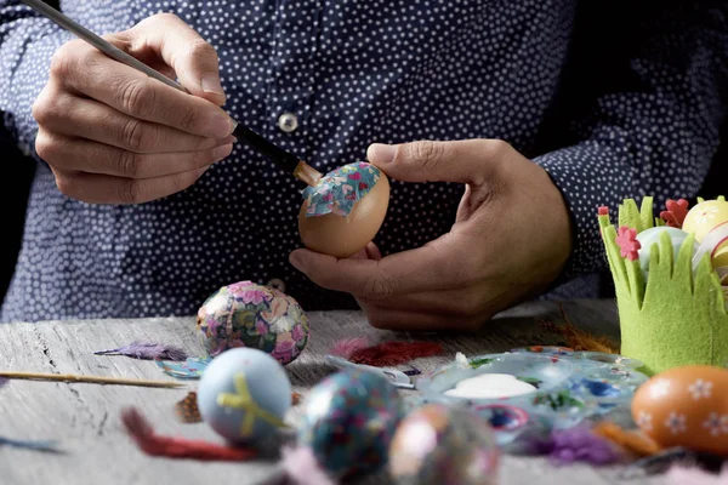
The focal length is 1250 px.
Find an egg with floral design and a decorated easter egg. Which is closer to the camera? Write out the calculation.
Egg with floral design: at (351, 422), depth: about 55.0 cm
Decorated easter egg: at (254, 321), depth: about 68.9 cm
Comparison: 55.0 < 68.9
Closer: egg with floral design
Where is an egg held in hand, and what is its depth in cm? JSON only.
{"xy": [345, 210], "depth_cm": 74.6}
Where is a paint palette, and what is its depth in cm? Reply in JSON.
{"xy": [536, 388], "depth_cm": 64.6}
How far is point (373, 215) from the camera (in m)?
0.76
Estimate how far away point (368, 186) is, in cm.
75.8
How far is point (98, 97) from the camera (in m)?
0.75
